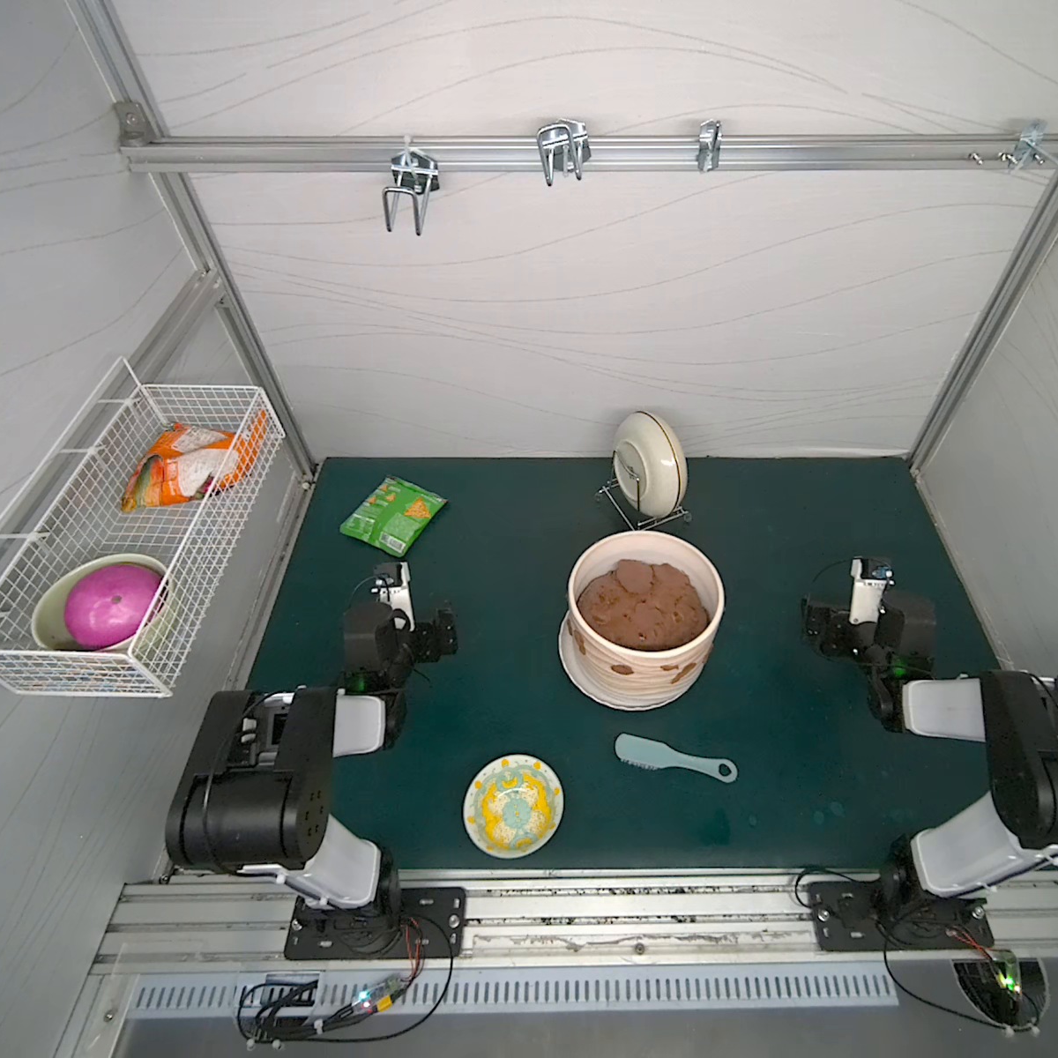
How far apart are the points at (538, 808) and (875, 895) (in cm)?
41.4
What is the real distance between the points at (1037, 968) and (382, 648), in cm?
82.7
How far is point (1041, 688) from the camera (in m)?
0.539
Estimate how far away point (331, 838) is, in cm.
56.3
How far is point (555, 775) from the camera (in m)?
0.814
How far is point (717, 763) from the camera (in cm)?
86.9
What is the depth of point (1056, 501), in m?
0.699
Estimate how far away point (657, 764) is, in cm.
86.3
